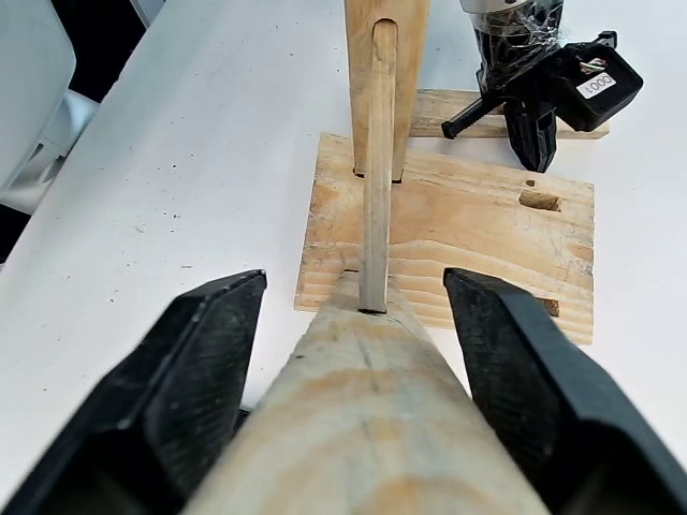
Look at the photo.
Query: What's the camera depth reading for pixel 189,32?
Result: about 28.6 centimeters
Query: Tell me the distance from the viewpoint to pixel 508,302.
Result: about 6.9 centimeters
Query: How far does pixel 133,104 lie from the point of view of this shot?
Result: about 27.1 centimeters
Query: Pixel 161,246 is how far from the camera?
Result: about 25.7 centimeters
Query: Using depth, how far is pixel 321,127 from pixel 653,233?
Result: about 33.4 centimeters
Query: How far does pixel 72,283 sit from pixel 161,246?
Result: about 6.8 centimeters
